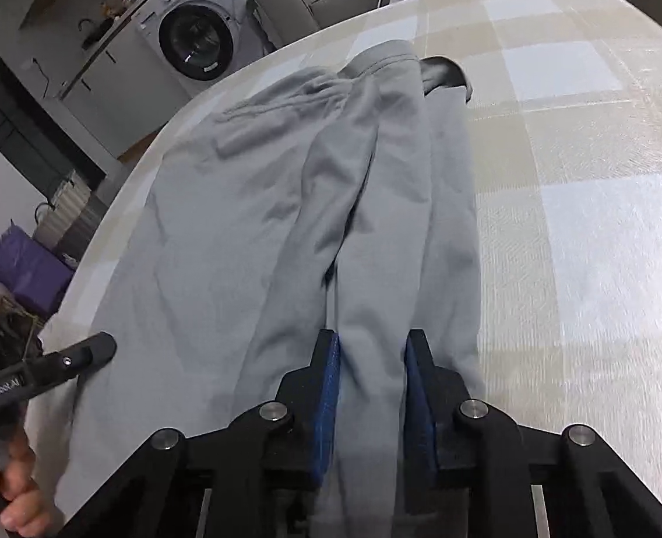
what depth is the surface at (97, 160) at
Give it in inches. 99.7 in
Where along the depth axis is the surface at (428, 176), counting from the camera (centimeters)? 14.4 cm
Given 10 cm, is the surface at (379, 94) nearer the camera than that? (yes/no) No
